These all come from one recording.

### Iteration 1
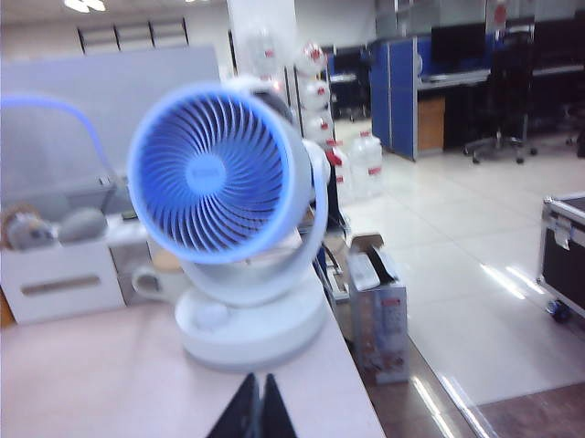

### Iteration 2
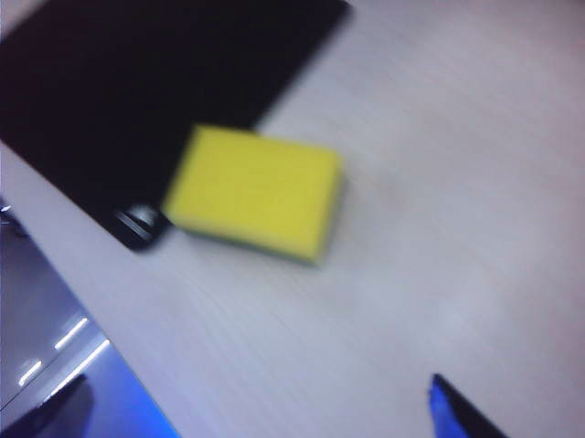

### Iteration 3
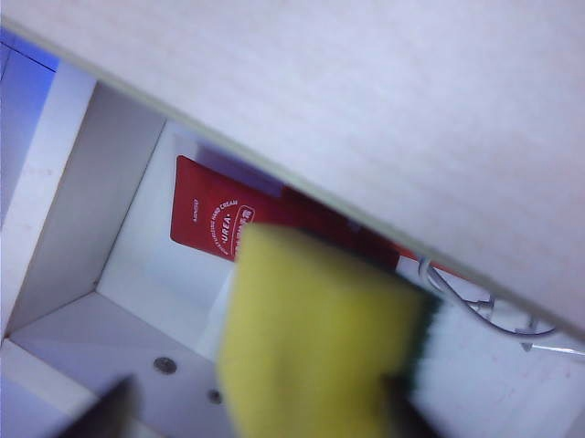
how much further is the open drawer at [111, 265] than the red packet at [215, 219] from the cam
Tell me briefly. It's 0.04 meters deeper.
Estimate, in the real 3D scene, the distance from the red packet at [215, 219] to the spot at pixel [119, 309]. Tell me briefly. Close to 0.09 meters.
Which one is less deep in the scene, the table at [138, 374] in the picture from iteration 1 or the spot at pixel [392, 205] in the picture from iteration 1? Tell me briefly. The closer one is the table at [138, 374] in the picture from iteration 1.
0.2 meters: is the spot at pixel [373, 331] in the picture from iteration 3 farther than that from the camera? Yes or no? no
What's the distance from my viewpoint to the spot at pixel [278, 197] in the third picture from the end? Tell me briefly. Around 0.44 meters.
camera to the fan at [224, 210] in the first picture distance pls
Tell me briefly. It's roughly 0.45 meters from the lens.
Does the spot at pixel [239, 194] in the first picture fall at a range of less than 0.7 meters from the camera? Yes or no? yes
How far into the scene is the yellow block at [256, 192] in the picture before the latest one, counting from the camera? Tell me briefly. About 0.26 meters from the camera.
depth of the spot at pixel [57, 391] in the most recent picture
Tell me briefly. Maybe 0.19 meters.
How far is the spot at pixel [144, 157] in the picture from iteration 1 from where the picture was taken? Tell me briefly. 0.47 meters or so.
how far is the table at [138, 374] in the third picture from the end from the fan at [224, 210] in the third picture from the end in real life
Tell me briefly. ~0.25 meters
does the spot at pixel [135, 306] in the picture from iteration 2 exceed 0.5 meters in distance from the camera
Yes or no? no
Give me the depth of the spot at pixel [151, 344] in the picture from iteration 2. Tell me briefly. 0.26 meters, roughly.
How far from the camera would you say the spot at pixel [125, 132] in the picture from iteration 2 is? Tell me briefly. 0.34 meters, roughly.
